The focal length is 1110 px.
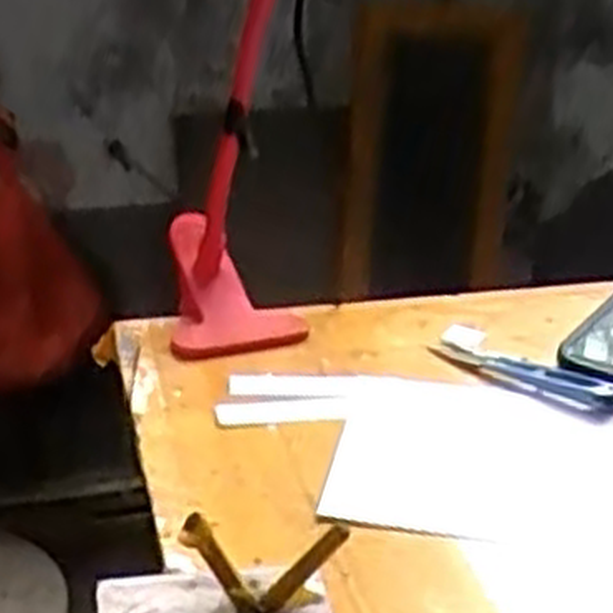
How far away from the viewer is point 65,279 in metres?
1.564

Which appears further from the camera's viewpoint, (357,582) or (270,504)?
(270,504)

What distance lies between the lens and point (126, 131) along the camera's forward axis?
156.9 cm

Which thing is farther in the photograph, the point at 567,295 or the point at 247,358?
the point at 567,295

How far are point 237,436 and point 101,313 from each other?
3.654 feet

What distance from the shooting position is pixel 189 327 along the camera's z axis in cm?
58.9

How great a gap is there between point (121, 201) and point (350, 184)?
0.331 meters

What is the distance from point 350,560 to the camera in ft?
1.348

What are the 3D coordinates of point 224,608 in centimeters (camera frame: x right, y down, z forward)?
(-2.8, 10.5, 37.8)

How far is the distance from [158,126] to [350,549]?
4.035 ft

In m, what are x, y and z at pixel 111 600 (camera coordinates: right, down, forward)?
(-0.069, 0.104, 0.385)

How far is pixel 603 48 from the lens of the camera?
183.1 centimetres

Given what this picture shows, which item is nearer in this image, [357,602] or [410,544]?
[357,602]

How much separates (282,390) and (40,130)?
104.6cm

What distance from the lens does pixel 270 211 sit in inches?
61.98

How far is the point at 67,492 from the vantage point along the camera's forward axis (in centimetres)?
157.6

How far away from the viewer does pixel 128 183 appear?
158.8 cm

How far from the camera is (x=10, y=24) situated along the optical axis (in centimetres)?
148.4

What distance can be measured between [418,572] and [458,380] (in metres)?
0.159

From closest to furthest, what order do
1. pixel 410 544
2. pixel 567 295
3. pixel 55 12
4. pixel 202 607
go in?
1. pixel 202 607
2. pixel 410 544
3. pixel 567 295
4. pixel 55 12

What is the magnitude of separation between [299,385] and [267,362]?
3.1 cm

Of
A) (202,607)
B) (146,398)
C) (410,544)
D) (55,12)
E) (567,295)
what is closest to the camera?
(202,607)

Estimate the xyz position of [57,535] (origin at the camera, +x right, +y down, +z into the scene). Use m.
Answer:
(-0.351, 0.322, 1.533)
